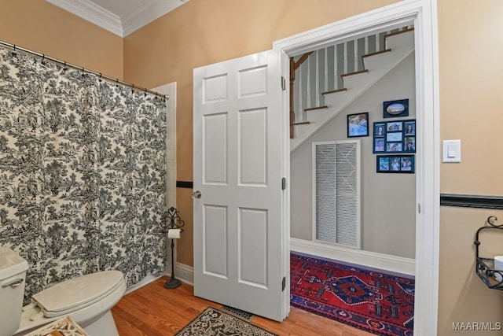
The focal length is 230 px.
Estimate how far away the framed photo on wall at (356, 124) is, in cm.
265.6
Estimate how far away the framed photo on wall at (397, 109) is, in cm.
243.6
